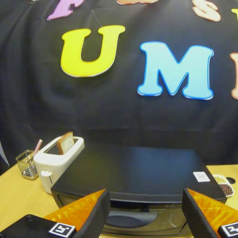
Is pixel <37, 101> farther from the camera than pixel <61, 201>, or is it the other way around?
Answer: pixel <37, 101>
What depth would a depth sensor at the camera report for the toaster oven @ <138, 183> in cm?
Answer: 25.6 cm
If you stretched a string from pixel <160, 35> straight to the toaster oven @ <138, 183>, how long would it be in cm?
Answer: 70.9 cm
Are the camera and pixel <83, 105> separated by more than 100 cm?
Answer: no
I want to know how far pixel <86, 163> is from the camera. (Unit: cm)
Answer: 34.2 cm
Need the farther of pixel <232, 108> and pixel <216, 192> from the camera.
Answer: pixel <232, 108>
